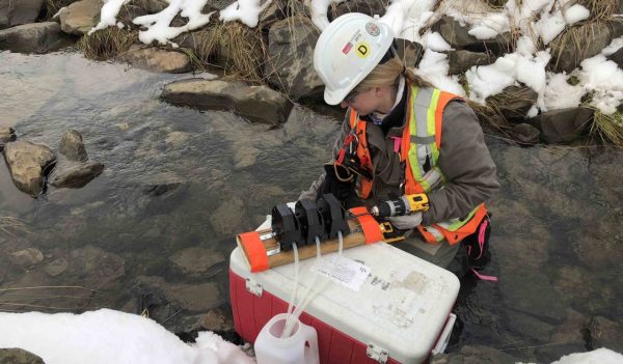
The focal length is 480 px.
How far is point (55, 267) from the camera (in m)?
4.00
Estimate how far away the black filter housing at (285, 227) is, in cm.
253.3
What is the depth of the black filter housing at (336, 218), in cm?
261.5
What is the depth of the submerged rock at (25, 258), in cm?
407.0
